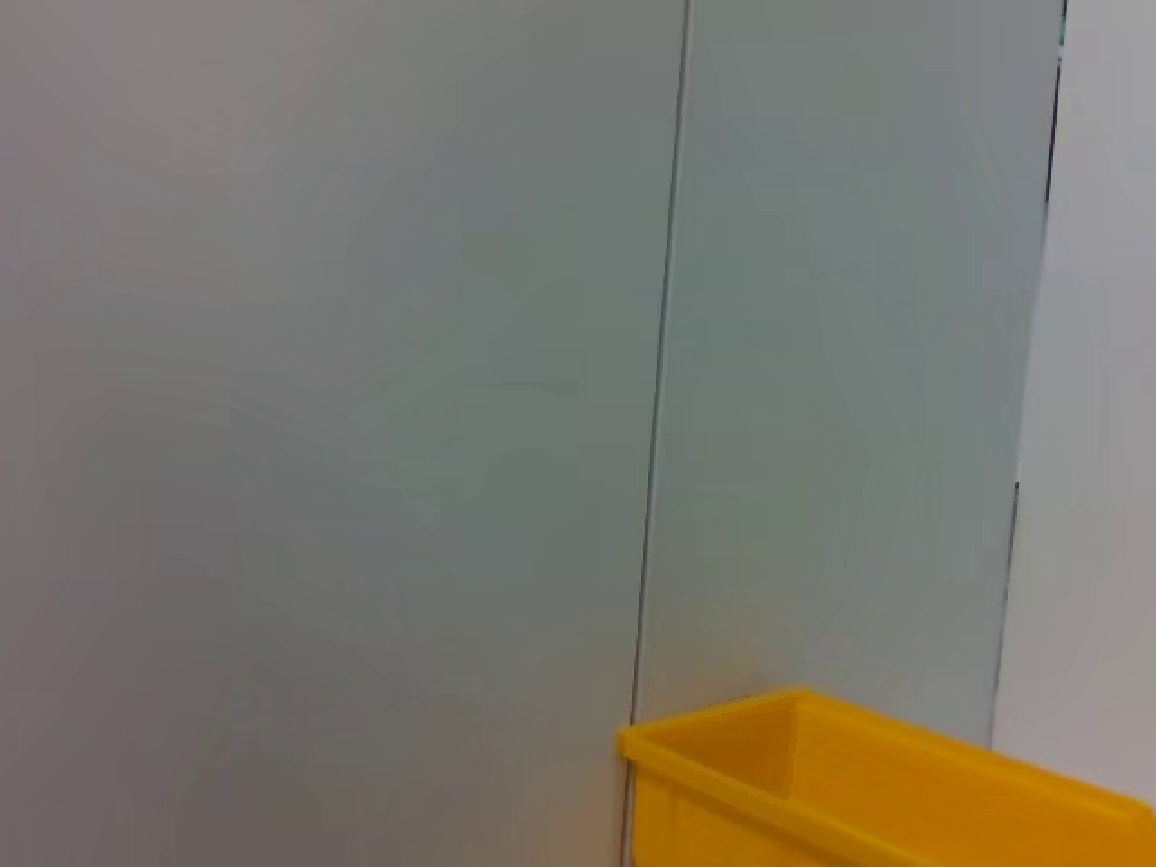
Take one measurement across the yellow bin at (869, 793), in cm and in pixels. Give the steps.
Real size ~ 19.5 cm
Opposite edges: (631, 778), (1066, 778)
Size in pixels = 1066 - 631 = 435 px
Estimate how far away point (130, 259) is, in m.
0.329
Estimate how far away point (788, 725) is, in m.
0.584
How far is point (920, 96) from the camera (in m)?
0.629
